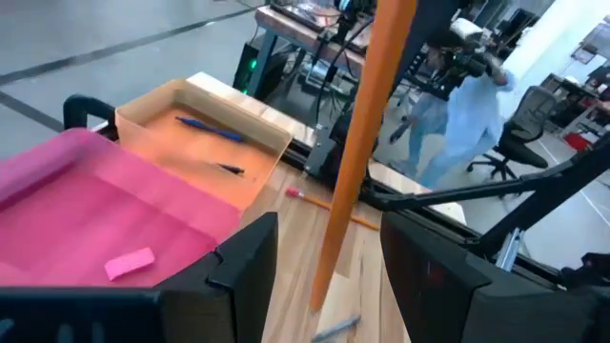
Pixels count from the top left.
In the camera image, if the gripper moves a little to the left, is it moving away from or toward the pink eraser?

toward

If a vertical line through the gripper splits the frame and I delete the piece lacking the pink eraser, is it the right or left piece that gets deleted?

right

